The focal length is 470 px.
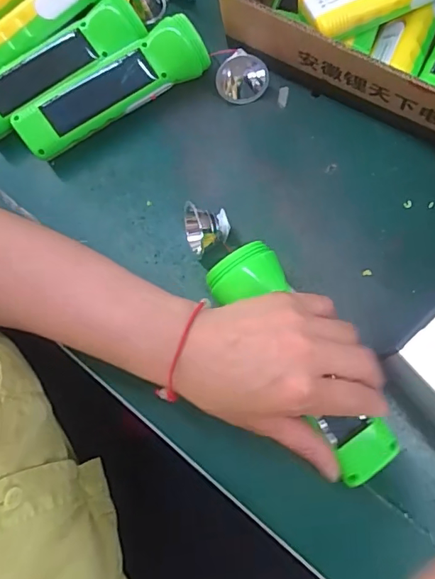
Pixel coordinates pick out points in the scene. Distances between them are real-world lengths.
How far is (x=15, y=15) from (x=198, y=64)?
0.15 meters

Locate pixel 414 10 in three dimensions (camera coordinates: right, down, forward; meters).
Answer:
(0.157, -0.223, 0.324)

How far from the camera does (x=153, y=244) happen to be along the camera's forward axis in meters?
0.38

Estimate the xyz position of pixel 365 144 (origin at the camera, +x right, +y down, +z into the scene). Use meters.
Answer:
(0.126, -0.125, 0.364)

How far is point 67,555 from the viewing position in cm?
28.3

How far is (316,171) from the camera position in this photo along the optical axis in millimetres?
369

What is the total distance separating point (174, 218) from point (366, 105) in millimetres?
185

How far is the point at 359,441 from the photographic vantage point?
0.29m

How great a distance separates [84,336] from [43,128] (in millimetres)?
185

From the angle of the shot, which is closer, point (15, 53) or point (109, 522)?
point (109, 522)

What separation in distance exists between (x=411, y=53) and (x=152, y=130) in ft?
0.74

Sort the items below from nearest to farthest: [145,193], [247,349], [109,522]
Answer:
[247,349]
[109,522]
[145,193]

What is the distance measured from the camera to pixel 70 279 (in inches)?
11.49

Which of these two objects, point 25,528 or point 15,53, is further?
point 15,53

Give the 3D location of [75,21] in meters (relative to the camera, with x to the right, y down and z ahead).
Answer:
(-0.117, -0.230, 0.384)

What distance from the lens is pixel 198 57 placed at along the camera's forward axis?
0.38 metres

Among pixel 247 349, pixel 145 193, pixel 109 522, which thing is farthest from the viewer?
pixel 145 193

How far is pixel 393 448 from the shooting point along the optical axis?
0.956ft

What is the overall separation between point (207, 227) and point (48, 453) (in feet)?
0.56

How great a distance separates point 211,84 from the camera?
0.39 m

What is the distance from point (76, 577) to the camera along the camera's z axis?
0.28m

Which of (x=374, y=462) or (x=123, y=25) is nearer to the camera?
(x=374, y=462)

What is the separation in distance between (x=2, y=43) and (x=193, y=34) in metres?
0.16
